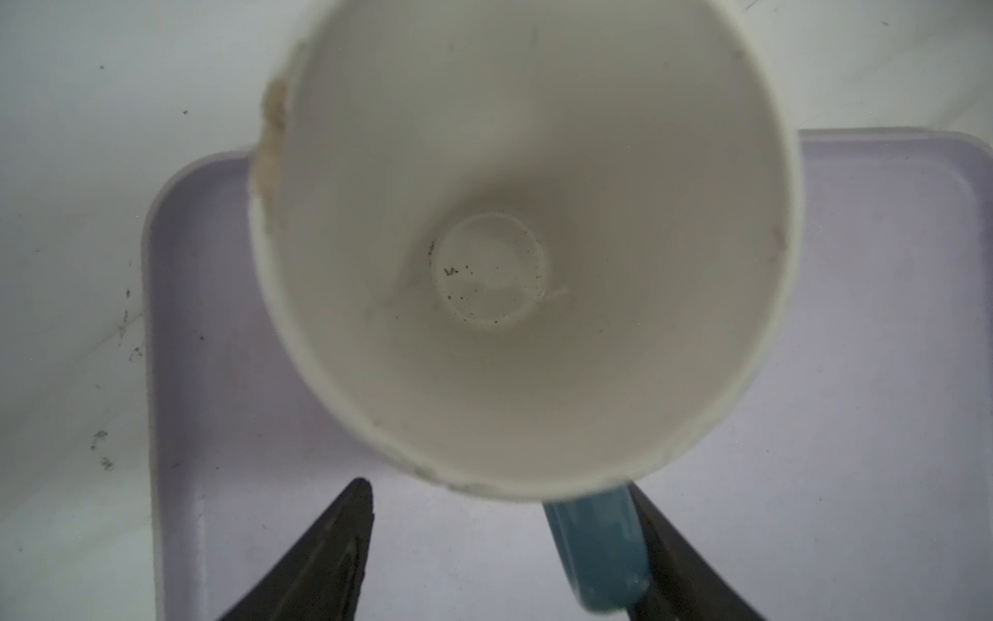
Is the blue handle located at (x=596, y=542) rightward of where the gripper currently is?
Yes
